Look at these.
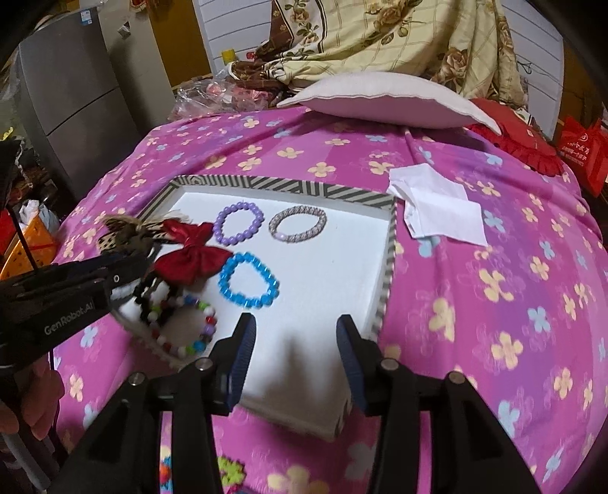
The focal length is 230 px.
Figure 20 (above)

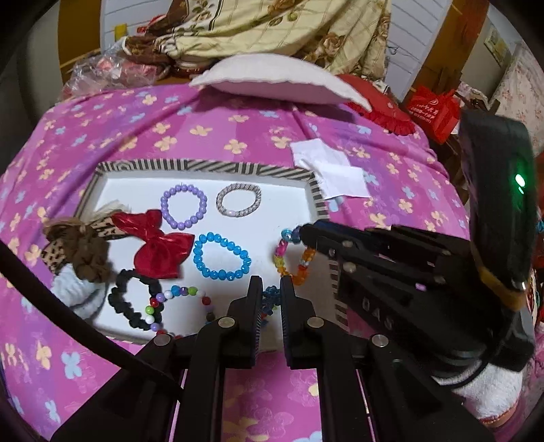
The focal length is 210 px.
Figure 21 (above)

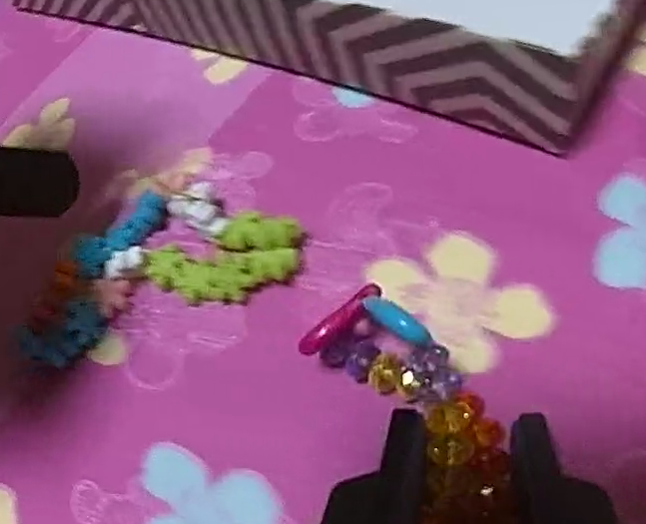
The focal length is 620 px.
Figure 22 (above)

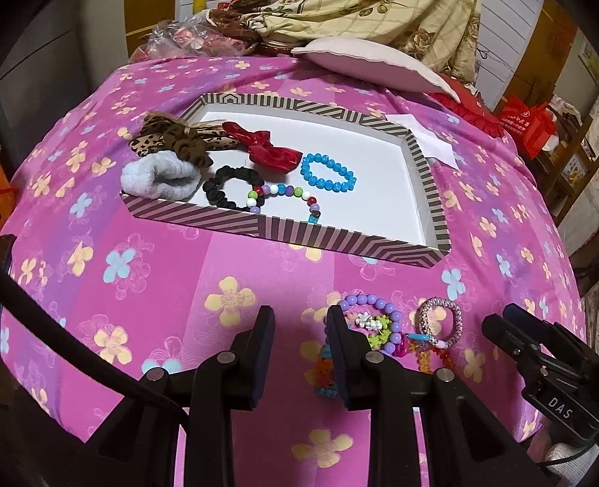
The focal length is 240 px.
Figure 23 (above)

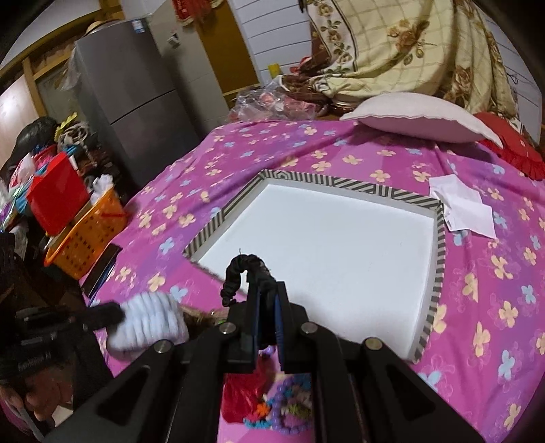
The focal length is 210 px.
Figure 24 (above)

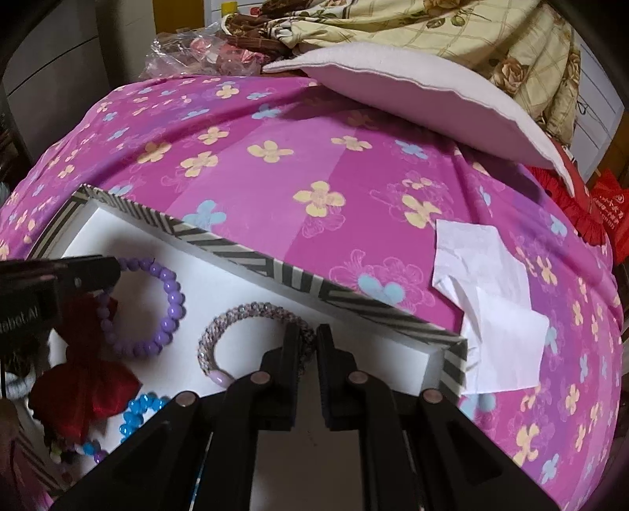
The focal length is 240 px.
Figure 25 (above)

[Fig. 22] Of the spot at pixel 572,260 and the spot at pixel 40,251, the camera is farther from the spot at pixel 40,251.
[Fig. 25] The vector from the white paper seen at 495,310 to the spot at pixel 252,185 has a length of 216 millimetres.
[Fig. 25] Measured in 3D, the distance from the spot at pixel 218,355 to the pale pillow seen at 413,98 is 301 millimetres.
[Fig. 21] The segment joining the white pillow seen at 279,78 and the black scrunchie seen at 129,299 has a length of 459 millimetres.
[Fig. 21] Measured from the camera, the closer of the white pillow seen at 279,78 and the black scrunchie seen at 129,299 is the black scrunchie.
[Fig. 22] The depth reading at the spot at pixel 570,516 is 82 millimetres.
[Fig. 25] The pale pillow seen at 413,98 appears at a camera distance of 196 millimetres.
